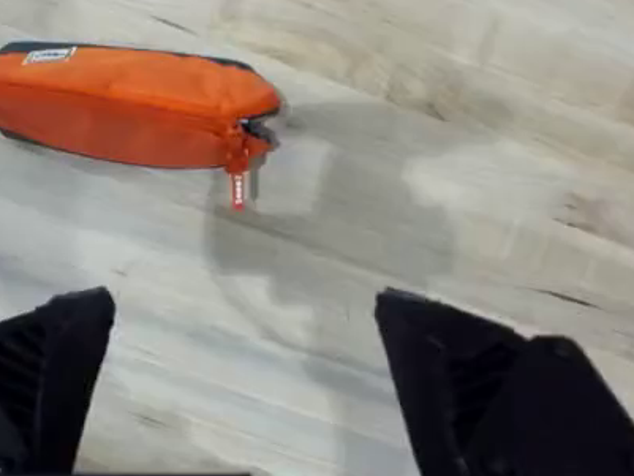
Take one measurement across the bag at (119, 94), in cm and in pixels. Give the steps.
True size ≈ 8.2 cm
Edges: (100, 157), (133, 50)
Size in the image = √((133 - 100)² + (157 - 50)²) = 112 px
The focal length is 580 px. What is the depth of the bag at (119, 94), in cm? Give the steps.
Depth = focal length × true size / size in the image = 580 × 8.2 / 112 = 42.5 cm
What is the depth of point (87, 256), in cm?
50.4
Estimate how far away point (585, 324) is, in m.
0.50
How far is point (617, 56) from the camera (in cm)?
45.6
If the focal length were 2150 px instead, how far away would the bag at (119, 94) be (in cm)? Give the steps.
Depth = focal length × true size / size in the image = 2150 × 8.2 / 112 = 157.4 cm
